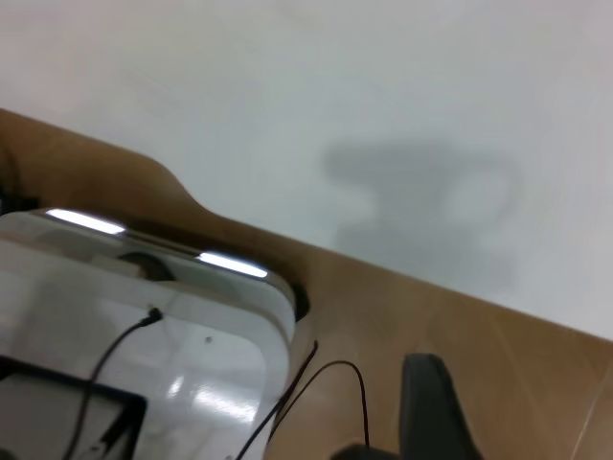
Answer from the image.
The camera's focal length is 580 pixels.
**Question:** How long would a straight line from the surface at (519, 152) to the surface at (316, 416) be? No need to be exact. Tell me briefly.
**Answer:** Around 76 centimeters, point to point.

**Question:** Checking: how far is the surface at (563, 403) from my camera right now? No need to be exact. Tell me briefly.
**Answer:** Around 105 centimeters.

**Question:** Less than 24 centimeters from the camera: is that where the surface at (588, 278) is?
**Answer:** No.

**Question:** Tell me the distance from the viewpoint to the surface at (345, 394). No need to be exact. Tell me briefly.
**Answer:** Estimated at 106 centimeters.

**Question:** Distance, the surface at (563, 403) to the surface at (608, 280)? No need to be exact. Tell me briefly.
**Answer:** Around 71 centimeters.

**Question:** Find the distance between the surface at (506, 279) and the camera. No need to be exact. Answer in a sentence.
**Answer:** I'd estimate 43 centimeters.

**Question:** camera-to-surface at (316, 416) minus camera-to-surface at (608, 280)? No need to be exact. Tell me briefly.
**Answer:** About 63 centimeters.

